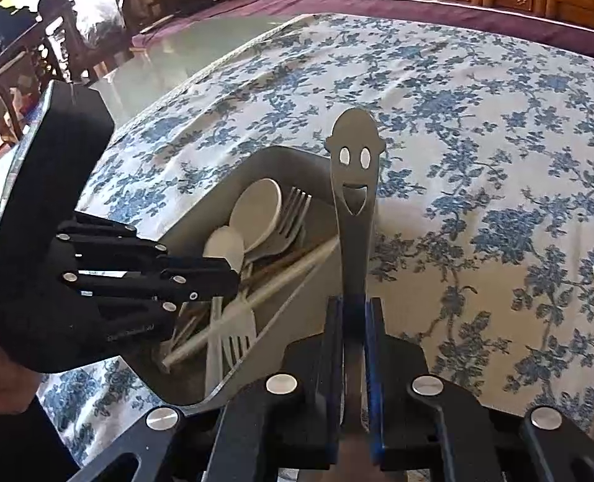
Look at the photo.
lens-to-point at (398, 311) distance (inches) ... 10.1
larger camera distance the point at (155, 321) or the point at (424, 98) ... point at (424, 98)
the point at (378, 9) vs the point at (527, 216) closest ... point at (527, 216)
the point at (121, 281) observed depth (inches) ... 6.9
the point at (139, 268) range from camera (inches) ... 8.4
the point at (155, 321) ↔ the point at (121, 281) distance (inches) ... 1.0
